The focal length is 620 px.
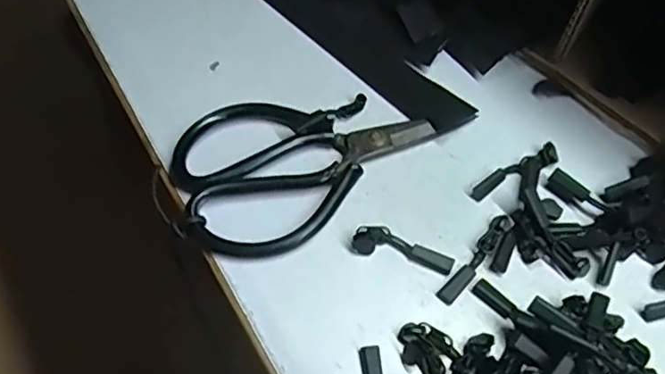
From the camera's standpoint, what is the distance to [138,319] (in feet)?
6.192

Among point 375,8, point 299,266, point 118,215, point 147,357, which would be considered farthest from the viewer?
point 147,357

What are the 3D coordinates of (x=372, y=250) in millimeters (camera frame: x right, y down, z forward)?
(22, 35, 340)

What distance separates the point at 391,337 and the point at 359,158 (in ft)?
0.357

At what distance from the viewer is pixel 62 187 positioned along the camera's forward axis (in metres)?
1.582

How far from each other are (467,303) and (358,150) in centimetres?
10.8

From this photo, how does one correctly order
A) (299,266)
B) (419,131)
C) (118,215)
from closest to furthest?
(299,266)
(419,131)
(118,215)

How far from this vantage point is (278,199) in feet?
1.170

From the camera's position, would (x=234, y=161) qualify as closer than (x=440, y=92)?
Yes

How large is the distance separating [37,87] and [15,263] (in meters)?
0.591

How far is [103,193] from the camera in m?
1.641

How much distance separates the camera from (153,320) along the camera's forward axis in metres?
1.900

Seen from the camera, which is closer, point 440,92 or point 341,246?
point 341,246

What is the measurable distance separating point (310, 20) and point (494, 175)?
0.626 ft

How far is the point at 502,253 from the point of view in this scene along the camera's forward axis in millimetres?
338

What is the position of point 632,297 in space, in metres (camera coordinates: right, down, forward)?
(0.160, 0.059, 0.329)

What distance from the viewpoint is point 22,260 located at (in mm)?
1691

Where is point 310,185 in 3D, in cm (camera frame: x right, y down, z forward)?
(-1.3, -0.1, 35.8)

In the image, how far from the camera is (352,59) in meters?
0.444

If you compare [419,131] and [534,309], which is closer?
[534,309]

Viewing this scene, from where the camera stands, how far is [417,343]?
309 millimetres

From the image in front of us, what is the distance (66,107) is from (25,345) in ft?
2.624

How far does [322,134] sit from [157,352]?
175.0cm
